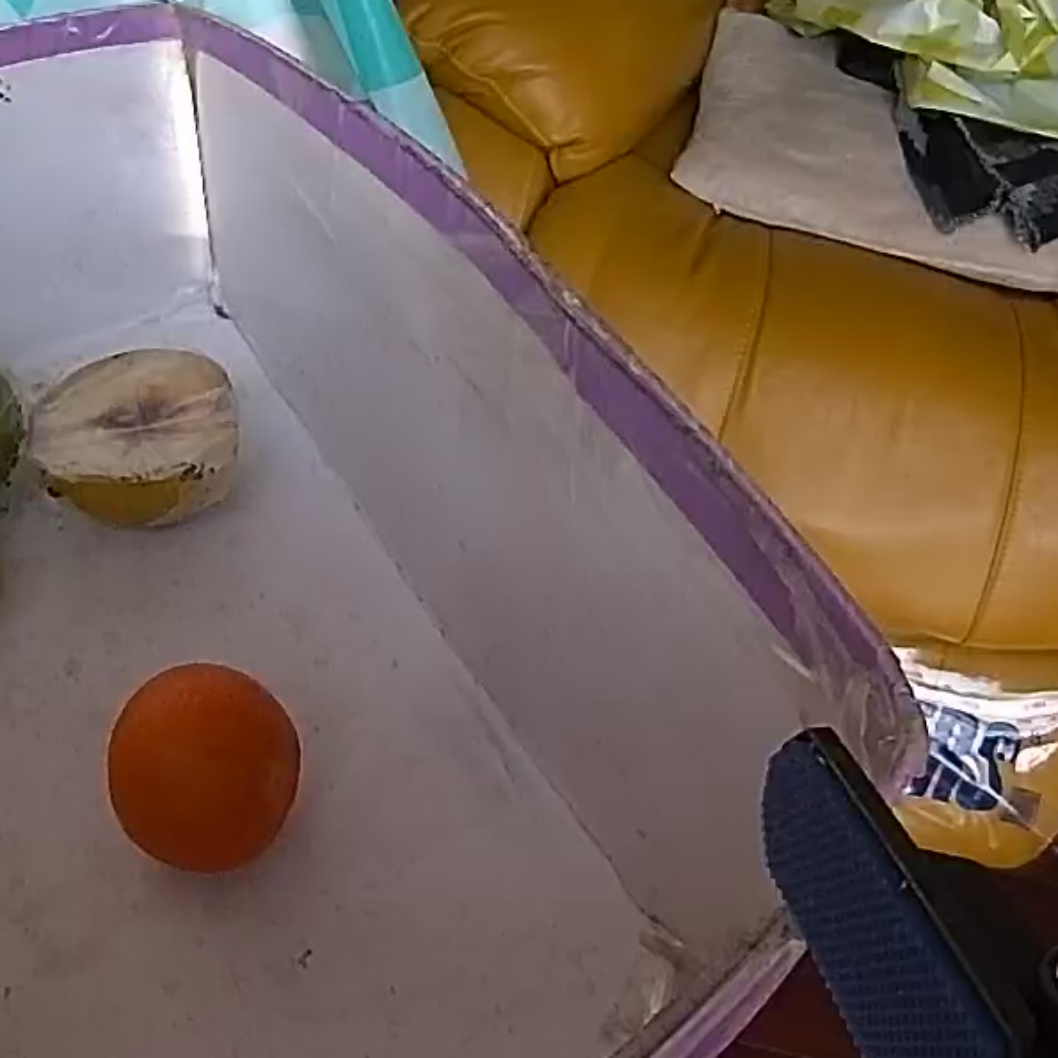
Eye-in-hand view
The straight-line distance between the pale fruit at (x=130, y=438) and the small orange fruit at (x=200, y=751) is four inches.
Seen from the camera, the pale fruit at (x=130, y=438) lies at a depth of twelve inches.
Relative to the camera, the small orange fruit at (x=200, y=751) sits at a depth of eight inches.
